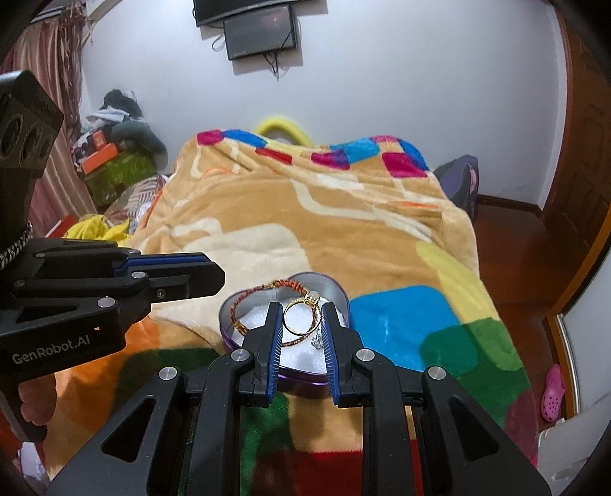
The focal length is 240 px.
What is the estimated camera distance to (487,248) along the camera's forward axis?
102.4 centimetres

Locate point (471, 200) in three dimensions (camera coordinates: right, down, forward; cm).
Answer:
(96.6, -28.7, 102.7)

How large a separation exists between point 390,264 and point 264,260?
138mm

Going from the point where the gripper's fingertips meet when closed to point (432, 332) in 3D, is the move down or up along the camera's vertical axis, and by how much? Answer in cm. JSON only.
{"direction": "down", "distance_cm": 3.2}

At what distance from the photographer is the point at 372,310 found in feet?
0.65

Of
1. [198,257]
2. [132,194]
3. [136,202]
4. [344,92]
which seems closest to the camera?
[198,257]

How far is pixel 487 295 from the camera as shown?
8.19 inches

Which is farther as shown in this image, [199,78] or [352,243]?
[199,78]

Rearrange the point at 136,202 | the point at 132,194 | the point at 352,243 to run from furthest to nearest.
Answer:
the point at 132,194 > the point at 136,202 > the point at 352,243

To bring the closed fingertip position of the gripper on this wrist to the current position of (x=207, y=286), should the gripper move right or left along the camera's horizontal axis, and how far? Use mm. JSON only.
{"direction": "left", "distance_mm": 49}

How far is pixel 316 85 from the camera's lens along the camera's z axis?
1.07 meters

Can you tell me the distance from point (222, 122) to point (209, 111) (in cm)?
12.5

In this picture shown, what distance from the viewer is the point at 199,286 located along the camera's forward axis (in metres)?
0.11

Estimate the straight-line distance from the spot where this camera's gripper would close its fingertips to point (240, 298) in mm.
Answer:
67

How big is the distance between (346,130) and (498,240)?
3.774ft

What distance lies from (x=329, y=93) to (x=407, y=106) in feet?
1.49

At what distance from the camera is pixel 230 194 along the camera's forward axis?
0.34 meters

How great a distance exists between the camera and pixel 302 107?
3.864 ft

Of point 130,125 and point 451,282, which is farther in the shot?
point 130,125

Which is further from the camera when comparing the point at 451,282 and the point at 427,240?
the point at 427,240

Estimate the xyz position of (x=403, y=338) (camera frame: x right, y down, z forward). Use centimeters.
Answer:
(8.7, 7.1, 17.0)

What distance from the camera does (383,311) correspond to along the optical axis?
19.6 cm

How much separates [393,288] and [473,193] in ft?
4.08

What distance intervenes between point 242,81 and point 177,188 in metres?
1.01

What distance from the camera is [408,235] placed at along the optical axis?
28.3 cm

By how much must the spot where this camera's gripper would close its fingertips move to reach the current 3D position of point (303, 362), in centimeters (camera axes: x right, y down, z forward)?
(0.2, 3.4, 1.1)

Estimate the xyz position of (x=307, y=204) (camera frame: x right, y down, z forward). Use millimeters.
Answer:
(13, -66, 320)
